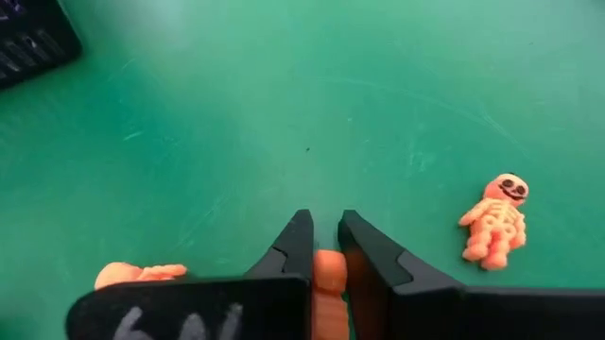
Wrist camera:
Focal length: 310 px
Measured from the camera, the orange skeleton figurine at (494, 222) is 4 in away.
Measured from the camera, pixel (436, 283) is 2 in away.
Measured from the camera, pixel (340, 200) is 5 in away.
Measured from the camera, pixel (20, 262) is 4 in away.
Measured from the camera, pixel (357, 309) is 3 in away.
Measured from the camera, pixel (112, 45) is 7 in away.
